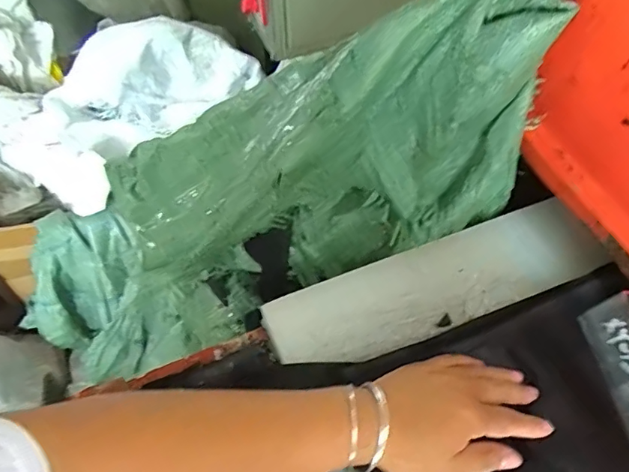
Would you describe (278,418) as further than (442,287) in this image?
No

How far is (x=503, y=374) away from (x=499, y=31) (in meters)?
0.286

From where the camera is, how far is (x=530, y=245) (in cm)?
51.2

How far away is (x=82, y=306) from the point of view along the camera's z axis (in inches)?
46.58

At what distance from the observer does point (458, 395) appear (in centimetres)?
37.1

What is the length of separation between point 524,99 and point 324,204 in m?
0.225

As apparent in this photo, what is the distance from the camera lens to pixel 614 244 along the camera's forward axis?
43.8 cm

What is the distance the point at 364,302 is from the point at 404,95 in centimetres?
19.8

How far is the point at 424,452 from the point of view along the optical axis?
351 millimetres

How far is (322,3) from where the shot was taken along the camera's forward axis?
39.53 inches

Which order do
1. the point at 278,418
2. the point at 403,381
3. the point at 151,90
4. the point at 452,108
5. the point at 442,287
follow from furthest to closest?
1. the point at 151,90
2. the point at 442,287
3. the point at 452,108
4. the point at 403,381
5. the point at 278,418

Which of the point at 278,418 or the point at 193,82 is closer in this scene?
the point at 278,418

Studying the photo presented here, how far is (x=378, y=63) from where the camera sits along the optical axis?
454 mm

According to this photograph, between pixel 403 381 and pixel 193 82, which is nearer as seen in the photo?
pixel 403 381

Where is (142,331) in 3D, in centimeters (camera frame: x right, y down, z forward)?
(-37.8, 21.6, 116.2)

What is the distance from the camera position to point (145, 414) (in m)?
0.337

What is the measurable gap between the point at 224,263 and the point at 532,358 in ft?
1.085

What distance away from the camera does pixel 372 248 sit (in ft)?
1.905

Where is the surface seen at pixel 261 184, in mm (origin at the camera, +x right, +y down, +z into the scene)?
(-48, -47, 490)

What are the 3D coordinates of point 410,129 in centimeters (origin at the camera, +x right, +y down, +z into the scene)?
(9.0, -9.7, 47.0)

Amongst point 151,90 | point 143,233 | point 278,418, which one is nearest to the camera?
point 278,418

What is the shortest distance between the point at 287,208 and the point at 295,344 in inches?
5.75

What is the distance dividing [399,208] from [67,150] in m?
0.842
